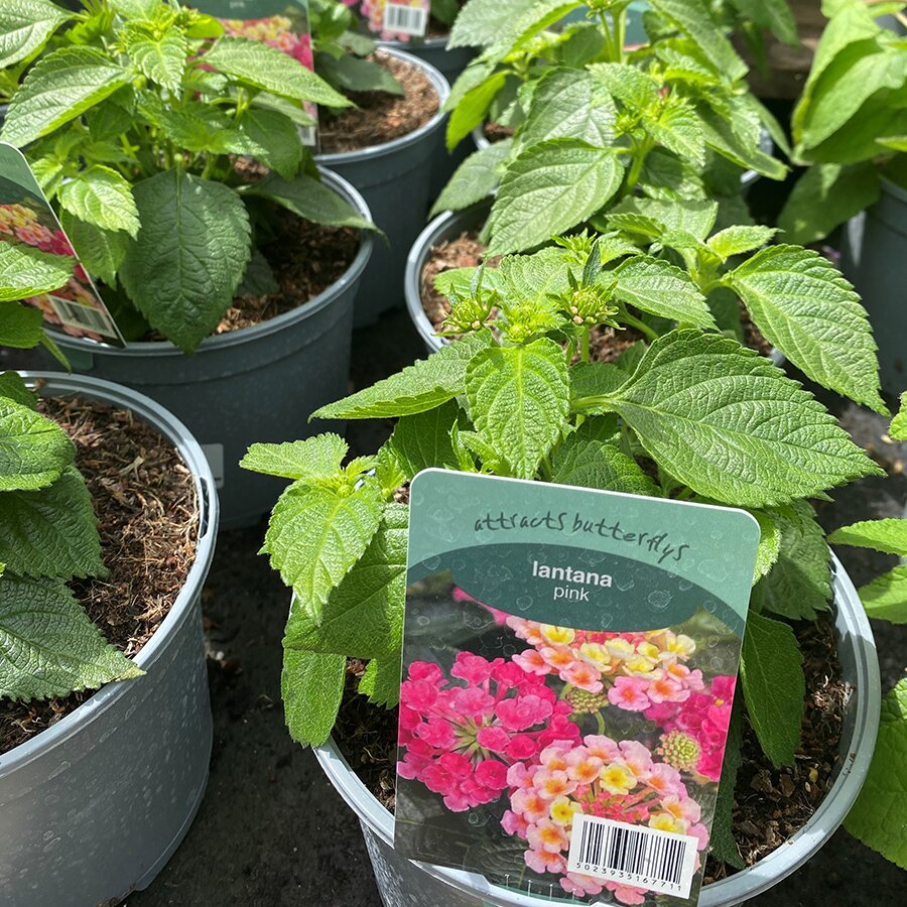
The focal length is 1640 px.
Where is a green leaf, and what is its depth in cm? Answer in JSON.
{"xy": [734, 422], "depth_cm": 47.4}
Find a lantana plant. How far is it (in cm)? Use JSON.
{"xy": [575, 441], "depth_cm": 50.0}
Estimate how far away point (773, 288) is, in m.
0.522
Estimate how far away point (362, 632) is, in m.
0.471
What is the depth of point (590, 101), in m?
0.629
